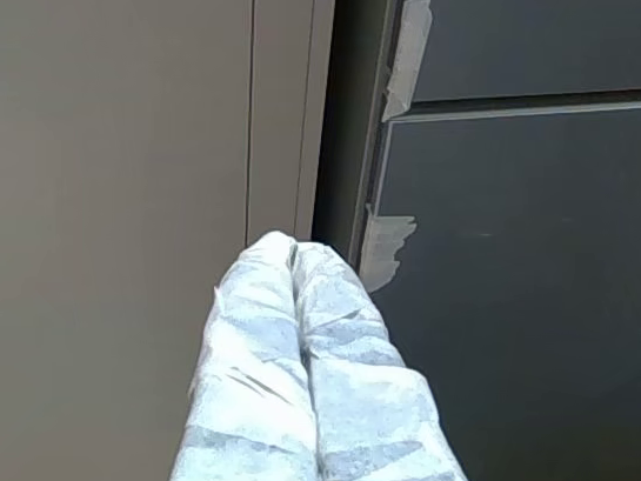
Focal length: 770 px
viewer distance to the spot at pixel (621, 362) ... 84 centimetres
